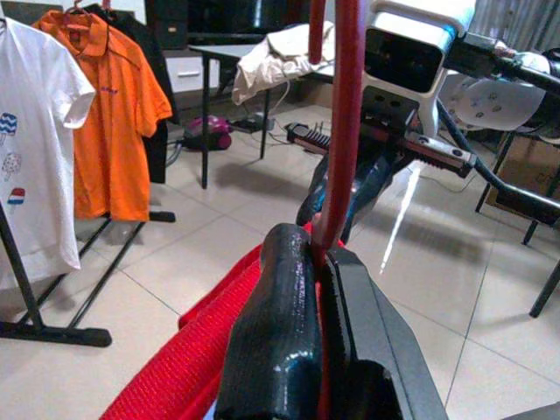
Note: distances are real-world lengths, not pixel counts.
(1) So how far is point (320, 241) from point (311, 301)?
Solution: around 20 mm
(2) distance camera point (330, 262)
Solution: around 80 mm
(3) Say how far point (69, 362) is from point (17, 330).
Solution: around 174 mm
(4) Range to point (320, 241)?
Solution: around 84 mm
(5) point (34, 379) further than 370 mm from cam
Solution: yep
